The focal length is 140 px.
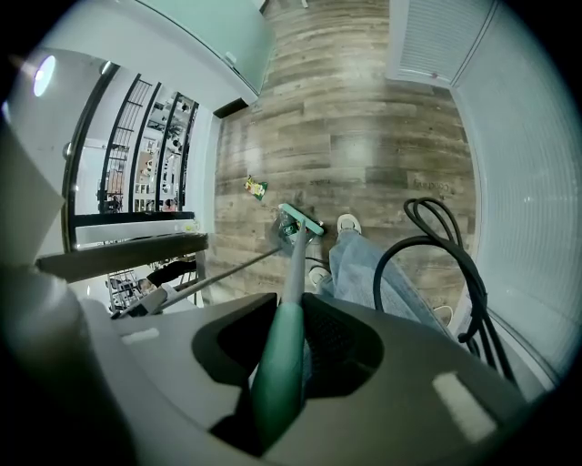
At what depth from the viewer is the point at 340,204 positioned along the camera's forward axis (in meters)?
0.669

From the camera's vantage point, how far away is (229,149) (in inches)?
36.05

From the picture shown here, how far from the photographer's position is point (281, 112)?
74.0 centimetres

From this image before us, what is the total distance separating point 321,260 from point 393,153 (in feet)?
2.216

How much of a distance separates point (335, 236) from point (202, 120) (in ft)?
4.608

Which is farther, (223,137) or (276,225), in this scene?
(223,137)

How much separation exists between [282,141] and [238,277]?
3.221ft

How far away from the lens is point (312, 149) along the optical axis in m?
0.694

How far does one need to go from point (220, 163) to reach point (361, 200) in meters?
1.033

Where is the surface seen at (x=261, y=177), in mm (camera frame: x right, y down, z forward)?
(-187, -322, 828)

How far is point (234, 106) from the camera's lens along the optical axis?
81.0cm

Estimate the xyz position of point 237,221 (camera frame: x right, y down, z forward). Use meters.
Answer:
(-0.373, -0.052, 0.925)

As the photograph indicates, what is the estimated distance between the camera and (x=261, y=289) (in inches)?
35.42

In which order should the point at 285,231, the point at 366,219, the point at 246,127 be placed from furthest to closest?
the point at 246,127, the point at 285,231, the point at 366,219

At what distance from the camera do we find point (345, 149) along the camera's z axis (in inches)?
24.85

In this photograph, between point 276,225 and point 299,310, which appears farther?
point 276,225

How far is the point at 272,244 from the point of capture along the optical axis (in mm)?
836
